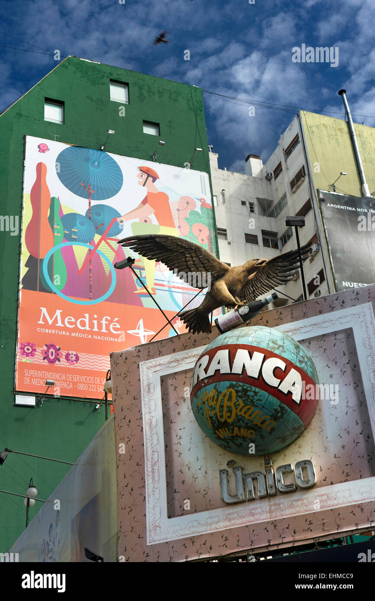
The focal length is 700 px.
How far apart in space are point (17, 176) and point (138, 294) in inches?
326

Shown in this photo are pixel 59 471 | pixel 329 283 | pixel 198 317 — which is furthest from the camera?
pixel 329 283

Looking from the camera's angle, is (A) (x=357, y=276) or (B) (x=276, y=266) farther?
(A) (x=357, y=276)

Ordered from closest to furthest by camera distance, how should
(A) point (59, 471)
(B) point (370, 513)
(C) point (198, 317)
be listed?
(B) point (370, 513) → (C) point (198, 317) → (A) point (59, 471)

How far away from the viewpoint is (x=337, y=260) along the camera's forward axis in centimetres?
3741

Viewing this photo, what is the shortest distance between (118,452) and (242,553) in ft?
12.9

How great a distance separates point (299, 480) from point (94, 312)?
19.2 metres

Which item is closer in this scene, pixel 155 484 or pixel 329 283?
pixel 155 484

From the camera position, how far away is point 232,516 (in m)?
14.6

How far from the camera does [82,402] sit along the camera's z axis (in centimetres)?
3033

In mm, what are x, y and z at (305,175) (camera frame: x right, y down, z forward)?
(7098, -7542, 42000)

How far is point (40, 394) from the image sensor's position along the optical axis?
2964cm

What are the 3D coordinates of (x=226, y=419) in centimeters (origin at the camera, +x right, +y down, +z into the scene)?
(79, 243, 1420)

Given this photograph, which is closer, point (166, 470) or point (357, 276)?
point (166, 470)

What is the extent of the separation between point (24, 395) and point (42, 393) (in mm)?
770

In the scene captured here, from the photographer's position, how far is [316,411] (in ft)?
48.1

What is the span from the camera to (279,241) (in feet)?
146

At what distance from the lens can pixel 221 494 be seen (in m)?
14.9

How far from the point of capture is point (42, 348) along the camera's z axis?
99.1 feet

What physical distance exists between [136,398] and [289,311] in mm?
4284

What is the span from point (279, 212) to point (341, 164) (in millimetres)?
4756

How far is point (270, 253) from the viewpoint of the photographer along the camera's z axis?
142 ft

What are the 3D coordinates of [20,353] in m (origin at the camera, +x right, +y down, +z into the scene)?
(-7.17, 2.27, 29.80)
